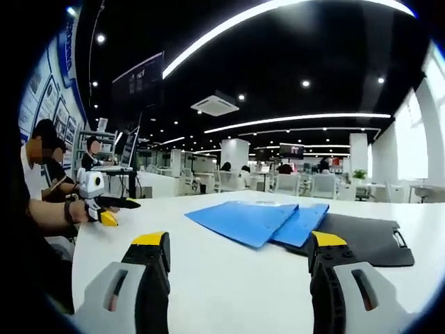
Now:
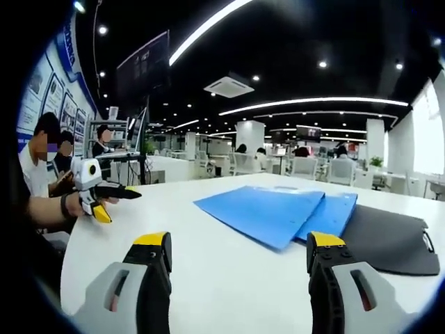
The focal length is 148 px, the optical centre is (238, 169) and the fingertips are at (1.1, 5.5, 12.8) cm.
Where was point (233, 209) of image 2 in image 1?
[222, 220]
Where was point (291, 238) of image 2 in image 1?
[267, 240]
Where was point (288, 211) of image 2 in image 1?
[265, 219]
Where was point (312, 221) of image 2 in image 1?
[285, 227]
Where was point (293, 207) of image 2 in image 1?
[269, 216]
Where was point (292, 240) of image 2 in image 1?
[269, 242]
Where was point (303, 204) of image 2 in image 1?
[278, 214]
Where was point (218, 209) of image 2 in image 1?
[207, 220]
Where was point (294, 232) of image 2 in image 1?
[269, 235]
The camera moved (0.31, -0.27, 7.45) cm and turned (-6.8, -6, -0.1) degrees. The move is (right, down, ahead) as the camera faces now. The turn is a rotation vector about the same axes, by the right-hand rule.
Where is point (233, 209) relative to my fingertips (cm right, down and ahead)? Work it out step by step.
Same point in image 1: (222, 220)
Lens distortion: small
With the camera's turn undone = (222, 220) rotated by (6.8, 6, 0.1) degrees = (238, 201)
Parallax in y = 201 - 209 = -8 px, too small to triangulate
Depth by eye ~ 37.3 cm
Right of the camera ~ -1.2 cm
Down from the camera ~ 10.5 cm
Offset = (right, down, depth) - fingertips = (-1.2, 10.5, 37.3) - (1.1, 5.5, 12.8) = (-2.3, 5.0, 24.5) cm
Between the fingers? no
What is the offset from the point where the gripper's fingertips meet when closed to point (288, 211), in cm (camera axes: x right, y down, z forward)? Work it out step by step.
Same point in image 1: (265, 219)
Lens distortion: too large to triangulate
Depth by eye ~ 32.0 cm
Right of the camera ~ 11.7 cm
Down from the camera ~ 9.7 cm
Offset = (right, down, depth) - fingertips = (11.7, 9.7, 32.0) - (1.1, 5.5, 12.8) = (10.6, 4.2, 19.2) cm
Between the fingers? no
